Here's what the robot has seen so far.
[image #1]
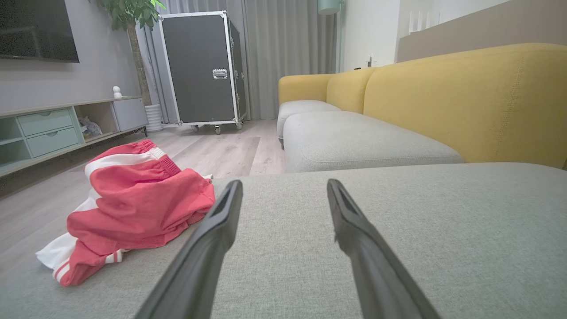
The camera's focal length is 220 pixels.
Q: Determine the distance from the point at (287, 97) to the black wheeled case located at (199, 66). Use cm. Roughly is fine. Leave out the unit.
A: 112
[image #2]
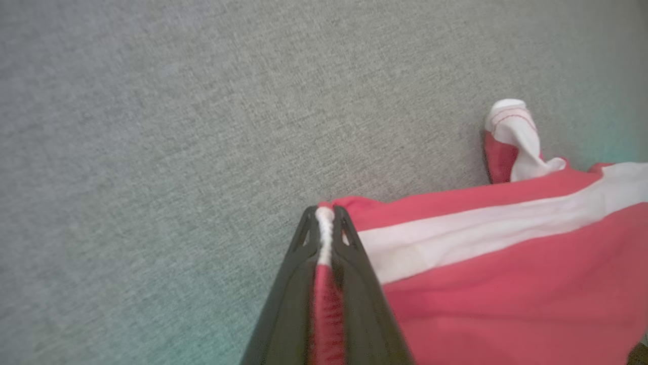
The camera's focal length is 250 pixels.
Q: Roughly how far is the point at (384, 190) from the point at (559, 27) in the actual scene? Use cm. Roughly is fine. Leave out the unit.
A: 29
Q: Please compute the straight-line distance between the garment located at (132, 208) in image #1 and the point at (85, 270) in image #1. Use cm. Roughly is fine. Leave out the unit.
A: 9
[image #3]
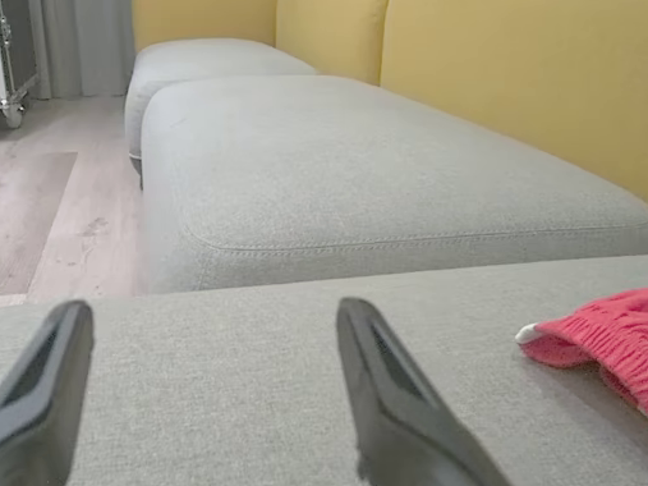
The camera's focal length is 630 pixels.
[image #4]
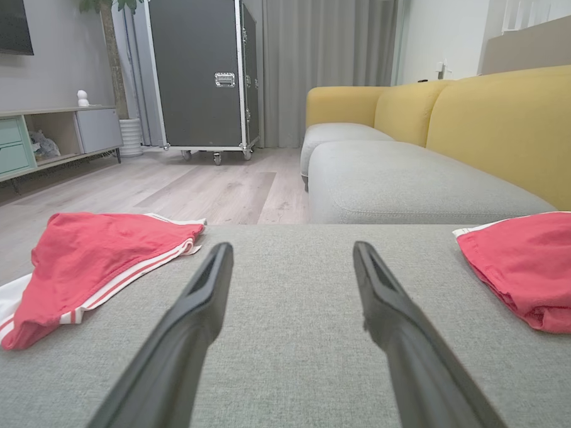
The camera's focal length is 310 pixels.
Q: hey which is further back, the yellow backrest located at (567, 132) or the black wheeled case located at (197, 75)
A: black wheeled case
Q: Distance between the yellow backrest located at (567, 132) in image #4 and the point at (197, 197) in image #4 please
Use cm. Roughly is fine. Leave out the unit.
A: 168
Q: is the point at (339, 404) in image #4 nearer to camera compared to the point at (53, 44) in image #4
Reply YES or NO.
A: YES
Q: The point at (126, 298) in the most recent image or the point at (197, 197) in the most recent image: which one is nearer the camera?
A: point at (126, 298) in the most recent image
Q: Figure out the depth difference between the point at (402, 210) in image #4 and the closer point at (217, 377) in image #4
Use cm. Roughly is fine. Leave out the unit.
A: 46
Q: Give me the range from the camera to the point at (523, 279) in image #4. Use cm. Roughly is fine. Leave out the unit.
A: 28
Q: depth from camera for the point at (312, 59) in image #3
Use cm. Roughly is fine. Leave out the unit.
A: 221
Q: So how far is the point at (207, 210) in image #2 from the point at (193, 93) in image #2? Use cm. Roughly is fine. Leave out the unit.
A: 5
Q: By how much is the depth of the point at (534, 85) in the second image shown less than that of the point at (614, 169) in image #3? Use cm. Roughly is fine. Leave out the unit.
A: 69
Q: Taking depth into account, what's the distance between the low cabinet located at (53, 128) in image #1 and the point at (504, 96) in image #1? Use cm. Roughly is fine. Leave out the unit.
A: 257
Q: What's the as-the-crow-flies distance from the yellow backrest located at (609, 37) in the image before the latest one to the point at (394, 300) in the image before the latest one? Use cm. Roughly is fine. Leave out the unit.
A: 67
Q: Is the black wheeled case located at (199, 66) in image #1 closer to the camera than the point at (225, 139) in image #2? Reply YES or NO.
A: NO
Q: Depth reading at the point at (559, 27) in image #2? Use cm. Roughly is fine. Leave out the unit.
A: 24
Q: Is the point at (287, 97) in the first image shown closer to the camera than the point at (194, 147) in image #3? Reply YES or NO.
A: NO
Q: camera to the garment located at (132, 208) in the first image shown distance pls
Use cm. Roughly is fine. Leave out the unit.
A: 24
